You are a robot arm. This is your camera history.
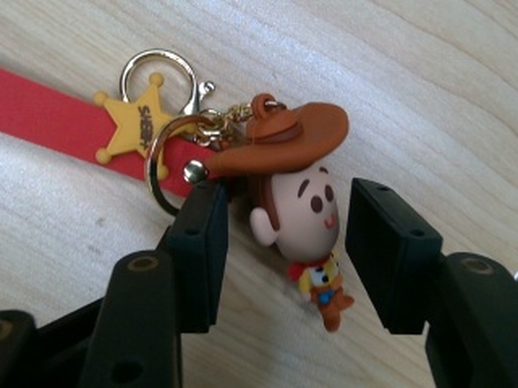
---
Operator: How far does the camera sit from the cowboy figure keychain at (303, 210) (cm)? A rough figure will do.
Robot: 8 centimeters
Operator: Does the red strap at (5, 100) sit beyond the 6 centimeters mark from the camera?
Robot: yes
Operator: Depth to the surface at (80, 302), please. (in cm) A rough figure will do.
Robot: 11 centimeters
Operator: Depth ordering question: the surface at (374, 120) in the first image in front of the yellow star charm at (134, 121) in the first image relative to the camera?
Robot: no
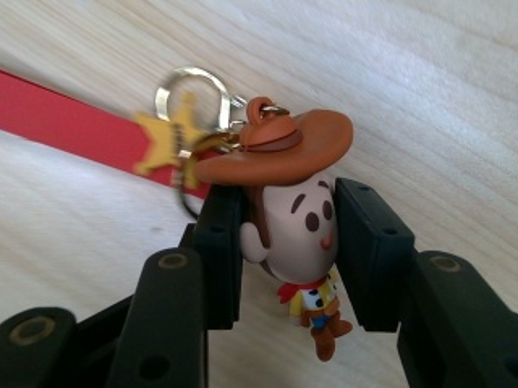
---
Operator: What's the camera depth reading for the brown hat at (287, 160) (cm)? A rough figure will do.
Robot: 8 centimeters
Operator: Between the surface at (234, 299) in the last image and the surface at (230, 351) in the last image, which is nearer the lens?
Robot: the surface at (234, 299) in the last image
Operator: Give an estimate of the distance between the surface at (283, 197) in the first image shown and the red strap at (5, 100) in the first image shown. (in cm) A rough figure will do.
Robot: 8 centimeters
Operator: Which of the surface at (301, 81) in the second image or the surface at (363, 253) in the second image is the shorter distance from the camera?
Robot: the surface at (363, 253) in the second image
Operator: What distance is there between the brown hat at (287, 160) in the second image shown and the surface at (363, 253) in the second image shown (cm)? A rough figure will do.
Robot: 3 centimeters
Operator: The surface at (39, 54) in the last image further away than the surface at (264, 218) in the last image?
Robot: yes
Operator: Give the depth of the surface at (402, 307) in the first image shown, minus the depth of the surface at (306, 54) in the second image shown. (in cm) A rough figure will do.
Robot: -4 centimeters
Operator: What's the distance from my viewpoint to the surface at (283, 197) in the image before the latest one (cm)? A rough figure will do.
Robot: 9 centimeters
